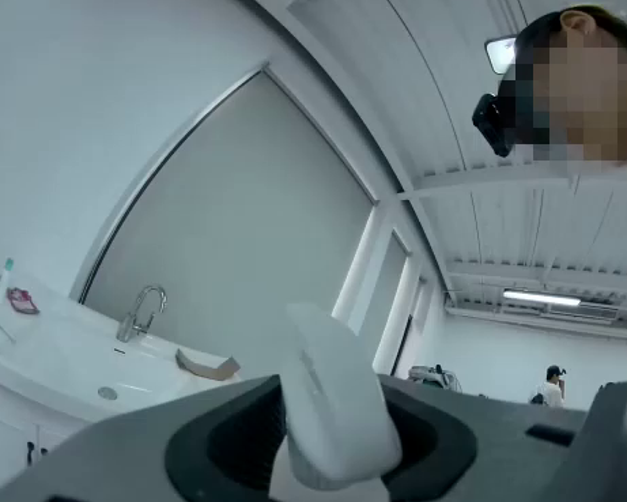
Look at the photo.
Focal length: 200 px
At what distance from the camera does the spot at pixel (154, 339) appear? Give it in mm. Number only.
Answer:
707
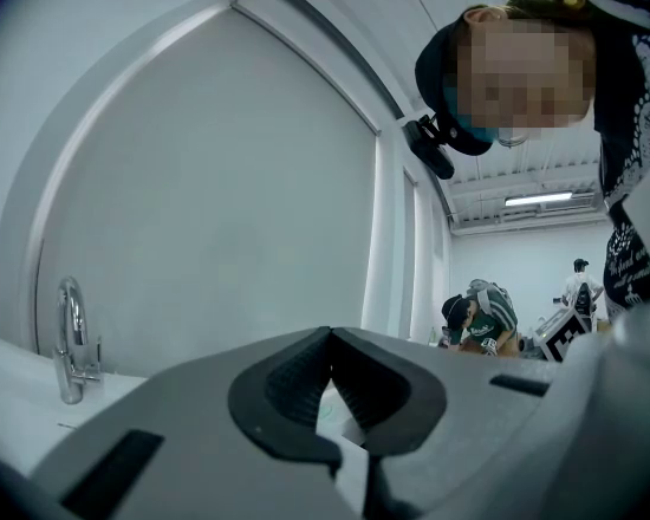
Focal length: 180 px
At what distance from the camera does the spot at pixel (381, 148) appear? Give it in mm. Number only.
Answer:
1402
